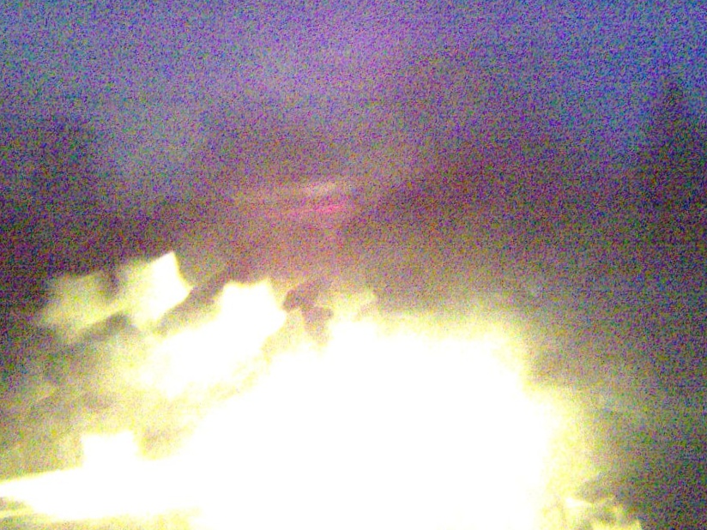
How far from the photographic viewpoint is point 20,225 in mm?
11221

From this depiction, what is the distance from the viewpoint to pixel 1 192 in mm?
11652

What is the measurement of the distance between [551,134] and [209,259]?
785 centimetres

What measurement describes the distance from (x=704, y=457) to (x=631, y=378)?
628 millimetres

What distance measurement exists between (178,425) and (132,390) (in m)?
1.16

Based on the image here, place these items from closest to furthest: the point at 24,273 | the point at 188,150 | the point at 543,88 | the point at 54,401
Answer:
the point at 54,401 → the point at 24,273 → the point at 188,150 → the point at 543,88

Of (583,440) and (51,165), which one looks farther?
(51,165)

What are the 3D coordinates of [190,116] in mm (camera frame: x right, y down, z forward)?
(-2951, -2572, 15139)

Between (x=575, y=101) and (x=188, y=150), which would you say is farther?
(x=575, y=101)

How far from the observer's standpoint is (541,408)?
4.15 metres

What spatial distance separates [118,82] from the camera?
46.6 feet

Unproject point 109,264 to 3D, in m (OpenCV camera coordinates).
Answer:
(-3.51, 0.00, 12.01)

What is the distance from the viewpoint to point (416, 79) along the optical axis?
53.9ft

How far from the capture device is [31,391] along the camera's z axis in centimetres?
790

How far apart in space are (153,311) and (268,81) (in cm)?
507

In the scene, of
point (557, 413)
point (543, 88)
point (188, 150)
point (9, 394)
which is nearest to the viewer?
point (557, 413)

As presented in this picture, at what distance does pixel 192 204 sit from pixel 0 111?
399cm

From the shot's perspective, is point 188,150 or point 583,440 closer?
point 583,440

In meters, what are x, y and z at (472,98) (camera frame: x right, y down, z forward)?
(2.18, -2.96, 15.69)

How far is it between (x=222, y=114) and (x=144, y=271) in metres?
3.62

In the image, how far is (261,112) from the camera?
566 inches

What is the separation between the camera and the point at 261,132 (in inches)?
574

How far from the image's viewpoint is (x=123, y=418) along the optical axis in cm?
807
